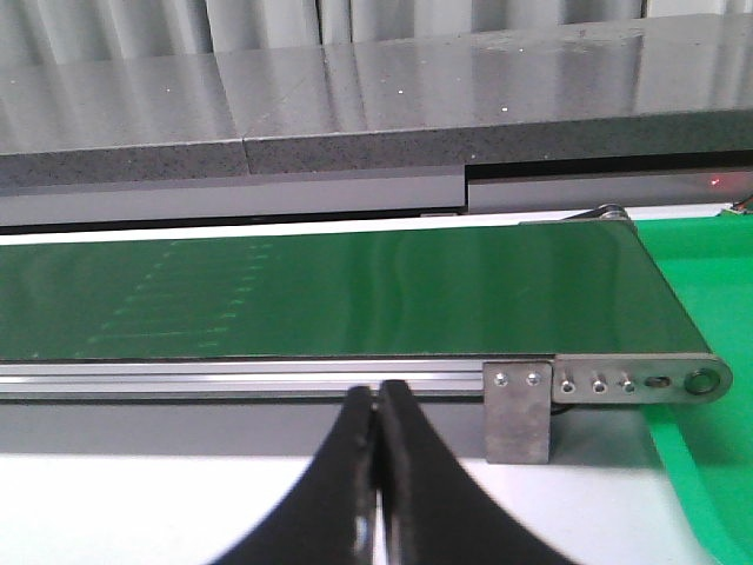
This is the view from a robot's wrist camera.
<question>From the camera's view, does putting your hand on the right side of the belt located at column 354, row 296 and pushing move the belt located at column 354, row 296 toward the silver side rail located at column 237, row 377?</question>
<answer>Yes</answer>
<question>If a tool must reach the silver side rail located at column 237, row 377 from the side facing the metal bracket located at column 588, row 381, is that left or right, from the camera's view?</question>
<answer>Right</answer>
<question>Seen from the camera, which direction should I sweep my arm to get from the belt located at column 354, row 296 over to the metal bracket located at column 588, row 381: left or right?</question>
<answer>Right</answer>
